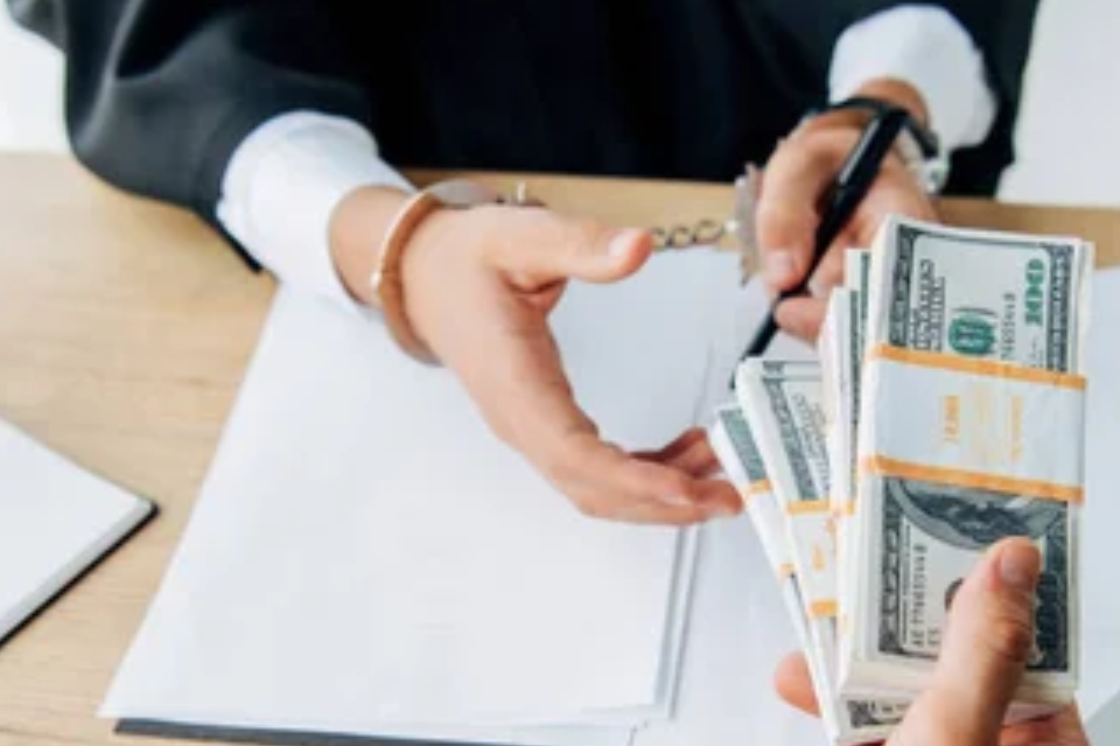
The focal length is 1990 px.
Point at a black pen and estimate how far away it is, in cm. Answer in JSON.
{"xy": [838, 211], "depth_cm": 77.4}
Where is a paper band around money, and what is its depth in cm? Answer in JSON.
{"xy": [971, 478], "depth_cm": 60.5}
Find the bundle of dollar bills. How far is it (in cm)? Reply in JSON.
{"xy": [922, 464], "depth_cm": 60.3}
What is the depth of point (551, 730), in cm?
68.0
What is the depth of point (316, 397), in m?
0.80
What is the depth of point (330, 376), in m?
0.81
